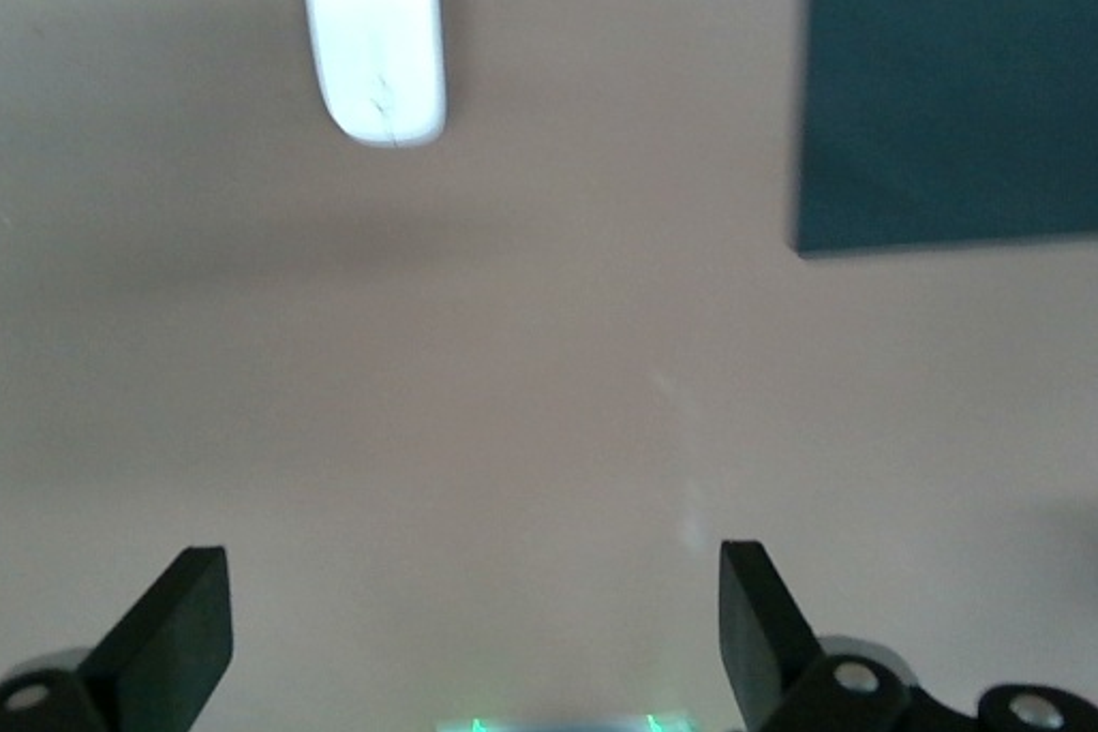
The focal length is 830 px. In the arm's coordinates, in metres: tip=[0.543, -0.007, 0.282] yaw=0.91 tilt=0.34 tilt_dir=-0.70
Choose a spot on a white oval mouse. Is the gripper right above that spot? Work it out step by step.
White oval mouse: at (375, 24)
Where the gripper would land: (515, 129)
Offset right in the image ≈ -0.066 m
Offset up in the image ≈ 0.056 m
Image right, in the arm's axes = (cos(yaw), sin(yaw)) = (cos(0.91), sin(0.91)) = (0.614, 0.790)
Image up, in the arm's axes = (-sin(yaw), cos(yaw)) = (-0.790, 0.614)
Move = offset right × image right + offset up × image up = -0.066 × (0.614, 0.790) + 0.056 × (-0.790, 0.614) = (-0.085, -0.018) m
Target = tip + move = (0.543, -0.007) + (-0.085, -0.018) = (0.458, -0.025) m
Length of the move = √((-0.085)² + (-0.018)²) = 0.087 m
Lined up (within 0.02 m)? 0.087 ≥ 0.02, so no
